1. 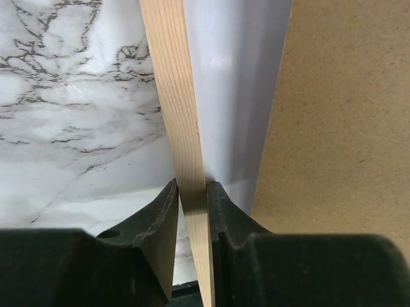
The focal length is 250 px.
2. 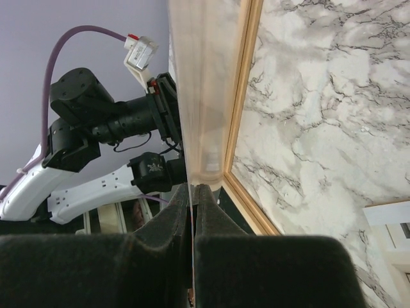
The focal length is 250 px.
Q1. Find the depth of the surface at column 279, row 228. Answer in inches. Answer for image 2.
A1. 14.0 in.

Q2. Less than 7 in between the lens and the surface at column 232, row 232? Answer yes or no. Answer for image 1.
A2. Yes.

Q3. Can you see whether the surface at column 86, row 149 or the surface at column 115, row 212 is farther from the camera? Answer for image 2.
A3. The surface at column 115, row 212.

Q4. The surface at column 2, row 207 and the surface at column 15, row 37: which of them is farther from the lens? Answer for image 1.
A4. The surface at column 2, row 207.

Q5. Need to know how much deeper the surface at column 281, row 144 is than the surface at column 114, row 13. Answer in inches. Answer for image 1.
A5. 1.7 in.

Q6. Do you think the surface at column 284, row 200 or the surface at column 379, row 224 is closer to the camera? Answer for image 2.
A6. The surface at column 379, row 224.

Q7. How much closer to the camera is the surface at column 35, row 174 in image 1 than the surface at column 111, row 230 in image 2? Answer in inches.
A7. 101.5 in.

